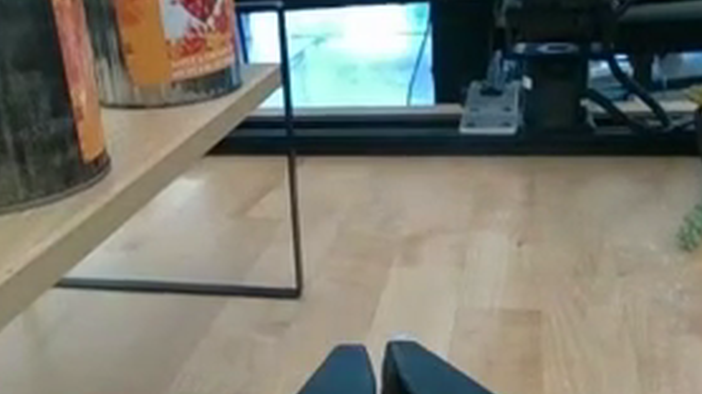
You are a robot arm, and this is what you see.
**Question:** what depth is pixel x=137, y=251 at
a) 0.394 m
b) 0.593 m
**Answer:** b

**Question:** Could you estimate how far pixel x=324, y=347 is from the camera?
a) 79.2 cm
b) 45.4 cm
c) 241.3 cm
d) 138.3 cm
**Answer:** b

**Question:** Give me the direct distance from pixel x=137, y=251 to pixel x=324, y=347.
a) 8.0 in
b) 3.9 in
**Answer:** a

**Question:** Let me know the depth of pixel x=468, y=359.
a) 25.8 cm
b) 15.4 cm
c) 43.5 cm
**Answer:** c

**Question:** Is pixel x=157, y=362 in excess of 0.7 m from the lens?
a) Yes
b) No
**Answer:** b

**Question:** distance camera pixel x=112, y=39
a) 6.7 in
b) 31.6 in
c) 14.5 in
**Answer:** c

